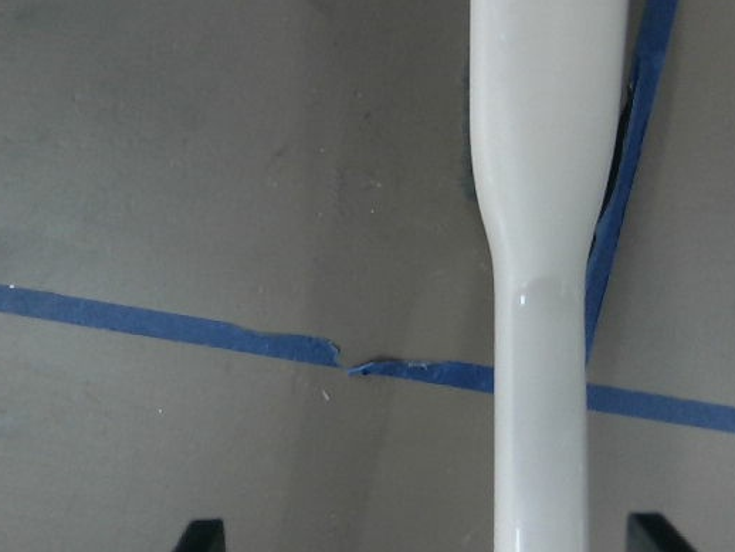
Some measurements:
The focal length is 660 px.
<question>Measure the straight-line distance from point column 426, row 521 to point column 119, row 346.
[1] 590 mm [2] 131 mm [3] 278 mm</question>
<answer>2</answer>
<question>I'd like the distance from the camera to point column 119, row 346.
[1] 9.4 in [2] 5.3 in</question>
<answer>1</answer>
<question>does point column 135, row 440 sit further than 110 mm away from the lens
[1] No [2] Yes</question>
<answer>2</answer>
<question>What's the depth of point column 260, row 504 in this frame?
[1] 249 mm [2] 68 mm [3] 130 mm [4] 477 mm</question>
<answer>1</answer>
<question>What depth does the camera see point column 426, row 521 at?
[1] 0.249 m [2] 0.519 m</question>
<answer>1</answer>
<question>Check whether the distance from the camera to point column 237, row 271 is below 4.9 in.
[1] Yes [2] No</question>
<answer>2</answer>
